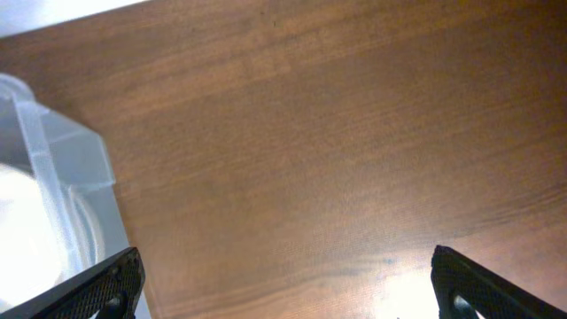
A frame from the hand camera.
Measured from the camera, the surface at <376, 172> is 37.2 centimetres away.
From the lens, the surface at <206, 94> is about 37.2 centimetres away.
Straight-line distance, the surface at <129, 279> to the surface at <422, 42>: 43.4 centimetres.
The camera is separated from the surface at <108, 177> by 34.8 centimetres.
Judging by eye, the surface at <215, 125> is 36.9 centimetres from the camera.
Seen from the camera, of the surface at <422, 42> and the surface at <129, 279> the further one is the surface at <422, 42>.
Relative to the camera, the surface at <262, 200> sits at a depth of 36.3 centimetres.
